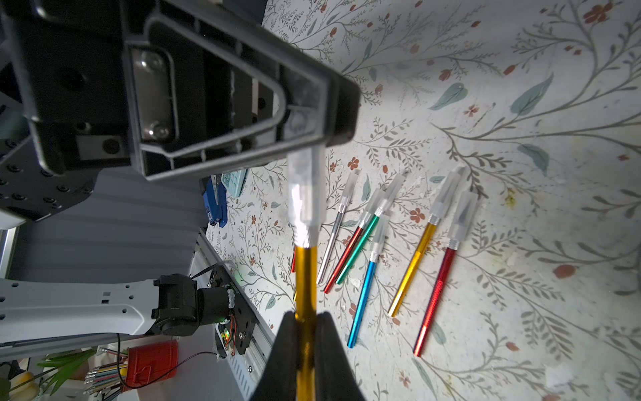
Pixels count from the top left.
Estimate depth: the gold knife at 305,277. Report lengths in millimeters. The gold knife at 305,277 sits about 79 mm away.
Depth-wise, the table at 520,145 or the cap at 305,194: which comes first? Looks like the cap.
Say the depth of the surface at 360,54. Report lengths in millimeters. I'd say 322 mm.
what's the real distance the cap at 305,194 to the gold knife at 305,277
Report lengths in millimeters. About 29 mm.
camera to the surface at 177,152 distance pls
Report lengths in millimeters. 79 mm from the camera.
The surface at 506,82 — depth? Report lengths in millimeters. That's 190 mm.
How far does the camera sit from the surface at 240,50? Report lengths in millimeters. I'd say 62 mm.
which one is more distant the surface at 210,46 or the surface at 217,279 I'd go with the surface at 217,279.
